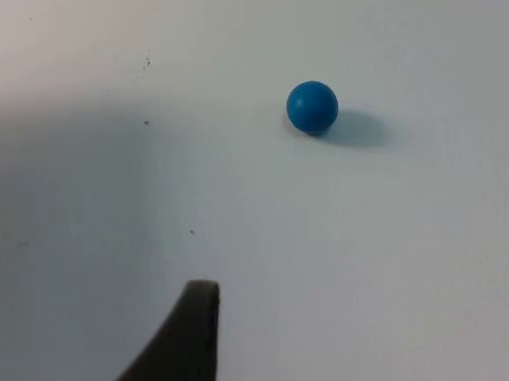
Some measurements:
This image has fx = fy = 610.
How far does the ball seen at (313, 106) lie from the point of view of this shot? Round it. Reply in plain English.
Measured from the camera, the ball seen at (313, 106) is 48 centimetres away.
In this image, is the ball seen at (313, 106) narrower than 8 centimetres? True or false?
true
